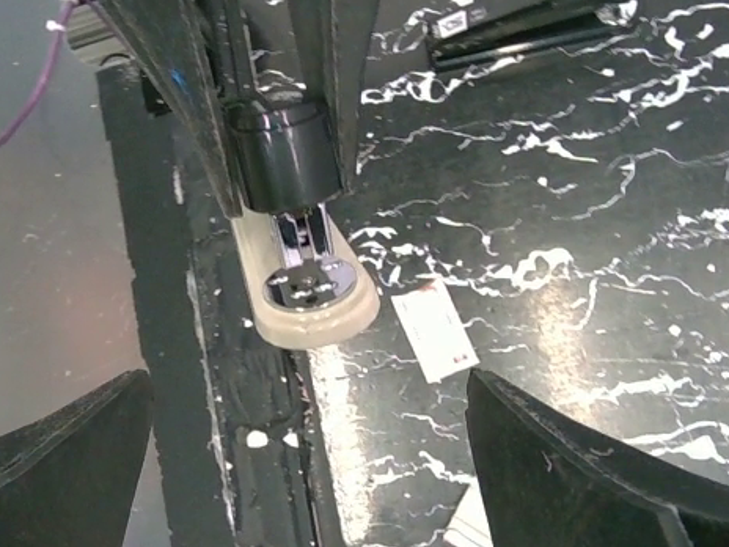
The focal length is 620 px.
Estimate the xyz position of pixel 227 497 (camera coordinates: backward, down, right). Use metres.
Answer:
(-0.470, 0.176, -0.108)

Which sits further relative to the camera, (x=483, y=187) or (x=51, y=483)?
(x=483, y=187)

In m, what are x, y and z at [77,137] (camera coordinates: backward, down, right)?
(-0.527, -0.120, -0.252)

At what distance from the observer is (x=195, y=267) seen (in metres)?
0.50

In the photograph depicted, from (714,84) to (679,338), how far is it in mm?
179

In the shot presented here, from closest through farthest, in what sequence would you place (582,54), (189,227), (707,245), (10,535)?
1. (10,535)
2. (707,245)
3. (582,54)
4. (189,227)

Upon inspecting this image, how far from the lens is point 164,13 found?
135mm

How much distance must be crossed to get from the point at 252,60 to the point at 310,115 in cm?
38.8

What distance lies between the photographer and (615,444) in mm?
101

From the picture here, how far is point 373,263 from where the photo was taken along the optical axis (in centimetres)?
47.3

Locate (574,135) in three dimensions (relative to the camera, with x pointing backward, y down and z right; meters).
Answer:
(-0.462, -0.099, 0.150)

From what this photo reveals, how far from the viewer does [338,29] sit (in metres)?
0.15

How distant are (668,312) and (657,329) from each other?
1.4 centimetres

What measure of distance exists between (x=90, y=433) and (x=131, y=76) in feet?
1.61

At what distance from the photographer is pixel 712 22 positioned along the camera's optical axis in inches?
17.99

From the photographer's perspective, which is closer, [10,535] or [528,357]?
[10,535]

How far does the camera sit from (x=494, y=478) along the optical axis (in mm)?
127

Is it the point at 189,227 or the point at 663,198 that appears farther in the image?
the point at 189,227

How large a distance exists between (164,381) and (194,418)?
0.131 ft

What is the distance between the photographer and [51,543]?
0.286 ft

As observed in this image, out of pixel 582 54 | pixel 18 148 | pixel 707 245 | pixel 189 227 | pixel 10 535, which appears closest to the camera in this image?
pixel 10 535

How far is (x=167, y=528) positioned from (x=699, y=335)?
42.0 cm

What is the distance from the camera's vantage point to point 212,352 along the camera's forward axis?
0.49 meters
